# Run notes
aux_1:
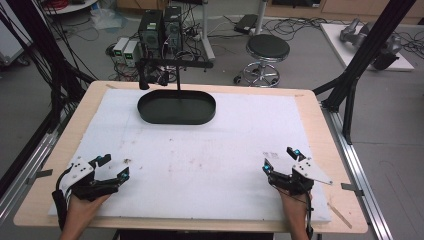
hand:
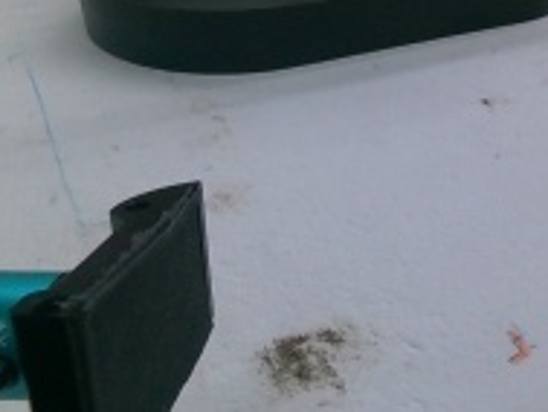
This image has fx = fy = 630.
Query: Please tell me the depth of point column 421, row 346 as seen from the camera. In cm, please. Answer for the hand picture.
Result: 16.2 centimeters
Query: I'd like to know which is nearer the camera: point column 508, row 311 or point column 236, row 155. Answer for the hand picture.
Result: point column 508, row 311
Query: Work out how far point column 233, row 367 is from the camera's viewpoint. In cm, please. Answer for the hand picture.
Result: 16.3 centimeters
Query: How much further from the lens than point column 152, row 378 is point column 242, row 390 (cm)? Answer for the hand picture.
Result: 7.3 centimeters
